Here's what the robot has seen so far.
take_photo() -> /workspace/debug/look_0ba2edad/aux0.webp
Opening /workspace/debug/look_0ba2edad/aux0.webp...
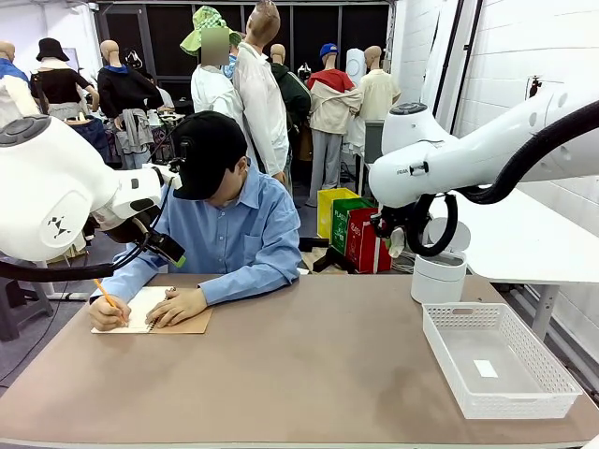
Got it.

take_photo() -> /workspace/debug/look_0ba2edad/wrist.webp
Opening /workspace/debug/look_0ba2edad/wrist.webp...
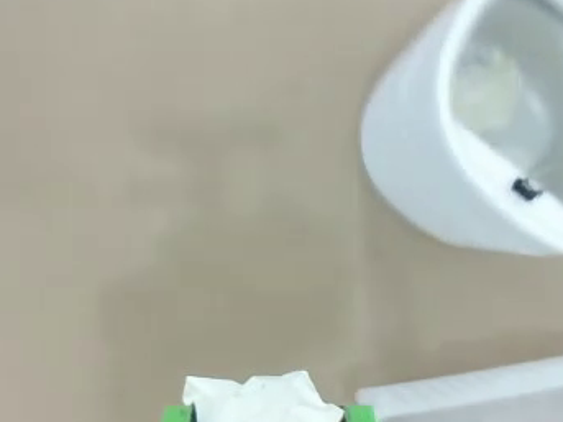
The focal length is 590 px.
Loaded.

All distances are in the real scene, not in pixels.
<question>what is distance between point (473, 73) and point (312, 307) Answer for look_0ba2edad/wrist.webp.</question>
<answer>roughly 17.6 cm</answer>
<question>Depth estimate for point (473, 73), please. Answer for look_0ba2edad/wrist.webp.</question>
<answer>roughly 34.6 cm</answer>
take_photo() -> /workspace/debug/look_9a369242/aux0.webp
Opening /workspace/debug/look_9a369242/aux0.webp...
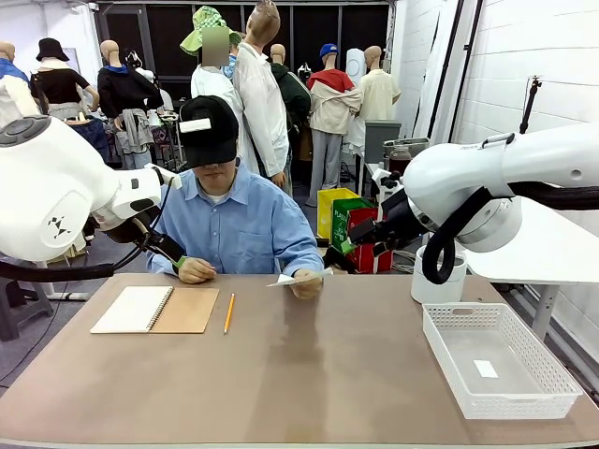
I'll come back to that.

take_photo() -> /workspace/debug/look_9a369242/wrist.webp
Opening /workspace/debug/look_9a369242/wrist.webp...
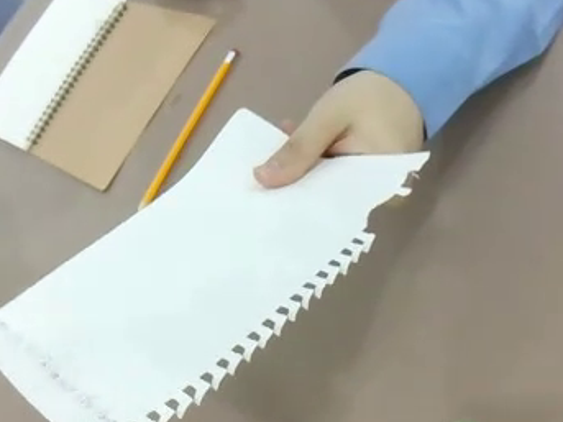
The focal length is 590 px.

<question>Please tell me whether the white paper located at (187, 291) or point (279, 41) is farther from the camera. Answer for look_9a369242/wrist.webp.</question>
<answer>point (279, 41)</answer>
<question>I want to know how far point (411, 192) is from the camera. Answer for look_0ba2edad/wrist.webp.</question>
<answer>roughly 31.4 cm</answer>
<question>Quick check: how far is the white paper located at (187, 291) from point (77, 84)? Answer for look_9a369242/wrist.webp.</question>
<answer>roughly 43.9 cm</answer>
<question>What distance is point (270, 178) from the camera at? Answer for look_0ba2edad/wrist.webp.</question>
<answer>roughly 36.4 cm</answer>
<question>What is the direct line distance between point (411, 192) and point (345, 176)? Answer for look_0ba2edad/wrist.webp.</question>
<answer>roughly 6.4 cm</answer>
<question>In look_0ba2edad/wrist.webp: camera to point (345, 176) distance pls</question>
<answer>roughly 36.9 cm</answer>
